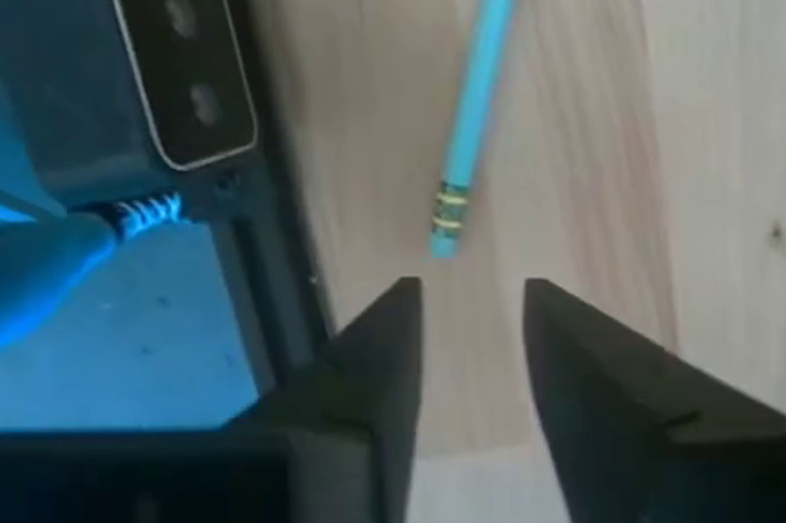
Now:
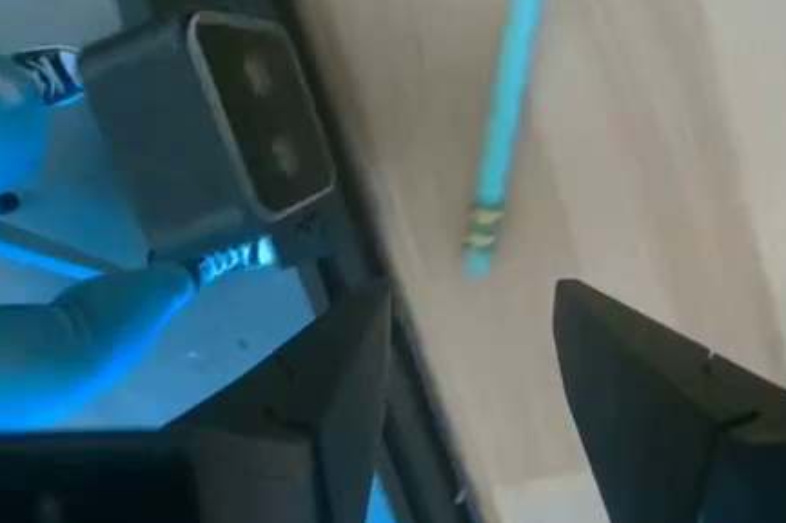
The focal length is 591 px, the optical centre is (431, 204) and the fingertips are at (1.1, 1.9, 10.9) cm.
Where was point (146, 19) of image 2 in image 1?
out of view
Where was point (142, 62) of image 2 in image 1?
out of view
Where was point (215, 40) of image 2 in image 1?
out of view
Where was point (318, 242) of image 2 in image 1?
[235, 201]
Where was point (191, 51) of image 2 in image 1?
out of view
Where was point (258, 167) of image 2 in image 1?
[166, 113]
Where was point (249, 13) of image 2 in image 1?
out of view
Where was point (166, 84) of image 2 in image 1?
[69, 10]
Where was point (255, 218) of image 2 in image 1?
[162, 167]
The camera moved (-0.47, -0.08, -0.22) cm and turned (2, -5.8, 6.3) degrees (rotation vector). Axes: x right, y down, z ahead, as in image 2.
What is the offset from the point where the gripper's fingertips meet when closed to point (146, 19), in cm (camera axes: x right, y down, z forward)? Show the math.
Same point in image 1: out of view, so can't triangulate
Estimated depth ≈ 11.1 cm
Right of the camera = (x − centre x) × depth ÷ focal length = (146 − 431) × 11.1 ÷ 591 = -5.4 cm
Down from the camera = (y − centre y) × depth ÷ focal length = (19 − 204) × 11.1 ÷ 591 = -3.5 cm
Offset = (right, down, depth) − fingertips = (-5.4, -3.5, 11.1) − (1.1, 1.9, 10.9) = (-6.5, -5.4, 0.2) cm
Is that point where the fingertips would close? no
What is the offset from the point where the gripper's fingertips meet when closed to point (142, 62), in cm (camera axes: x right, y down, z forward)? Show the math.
Same point in image 1: out of view, so can't triangulate
Estimated depth ≈ 10.1 cm
Right of the camera = (x − centre x) × depth ÷ focal length = (142 − 431) × 10.1 ÷ 591 = -4.9 cm
Down from the camera = (y − centre y) × depth ÷ focal length = (62 − 204) × 10.1 ÷ 591 = -2.4 cm
Offset = (right, down, depth) − fingertips = (-4.9, -2.4, 10.1) − (1.1, 1.9, 10.9) = (-6.0, -4.3, -0.8) cm
Is that point where the fingertips would close? no
